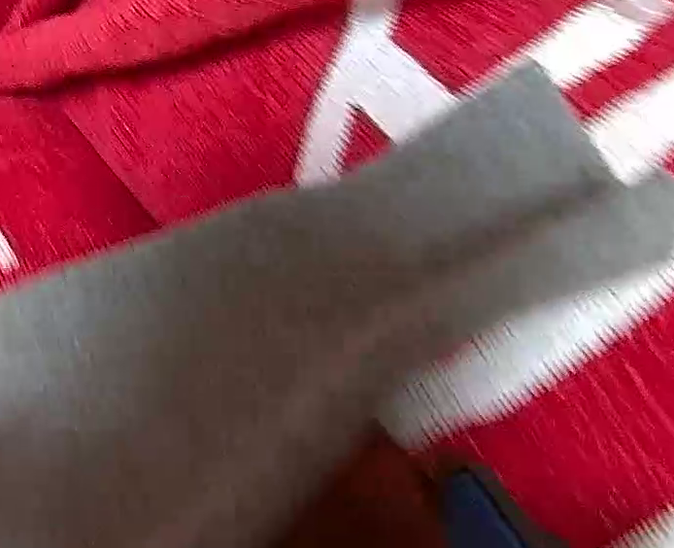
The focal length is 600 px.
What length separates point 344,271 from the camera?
0.467 ft

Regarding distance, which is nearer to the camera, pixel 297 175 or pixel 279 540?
pixel 279 540

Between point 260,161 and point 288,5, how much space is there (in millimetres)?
50

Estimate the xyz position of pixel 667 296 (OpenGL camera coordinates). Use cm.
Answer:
(7.2, -0.4, -11.5)

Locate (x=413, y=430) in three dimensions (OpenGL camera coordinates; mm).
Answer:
(18, -34, -128)

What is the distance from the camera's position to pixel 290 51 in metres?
0.174

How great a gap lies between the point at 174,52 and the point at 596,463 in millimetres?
167

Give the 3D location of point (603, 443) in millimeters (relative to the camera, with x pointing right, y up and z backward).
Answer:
(57, -33, -113)

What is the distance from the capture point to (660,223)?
4.67 inches

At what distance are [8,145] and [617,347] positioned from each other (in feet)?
0.749

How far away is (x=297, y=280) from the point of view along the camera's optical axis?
14.3cm

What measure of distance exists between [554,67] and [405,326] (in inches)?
2.92

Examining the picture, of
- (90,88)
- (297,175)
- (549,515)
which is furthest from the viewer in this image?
(90,88)

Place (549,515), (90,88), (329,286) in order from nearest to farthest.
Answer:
1. (549,515)
2. (329,286)
3. (90,88)

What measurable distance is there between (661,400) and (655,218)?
1.51 inches

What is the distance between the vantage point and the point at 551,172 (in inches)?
5.29

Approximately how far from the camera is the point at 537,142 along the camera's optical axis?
5.38 inches

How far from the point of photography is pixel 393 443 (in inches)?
5.04

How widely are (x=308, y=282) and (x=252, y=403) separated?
0.032 metres

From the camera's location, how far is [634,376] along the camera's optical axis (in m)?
0.114

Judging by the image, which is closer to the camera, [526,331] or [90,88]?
[526,331]

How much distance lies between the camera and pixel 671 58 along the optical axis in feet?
0.402

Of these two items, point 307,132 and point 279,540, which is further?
point 307,132
